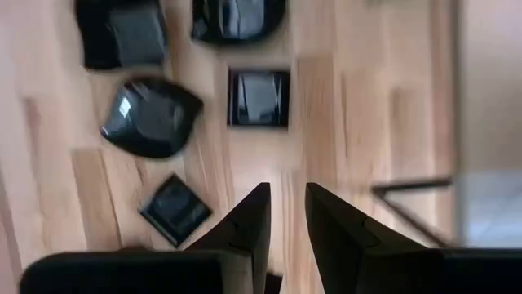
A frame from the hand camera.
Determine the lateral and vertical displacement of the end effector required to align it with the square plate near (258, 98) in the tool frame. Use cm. Left: 1.7 cm and up: 0.7 cm.
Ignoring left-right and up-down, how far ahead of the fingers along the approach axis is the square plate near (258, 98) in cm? Approx. 17.7 cm.
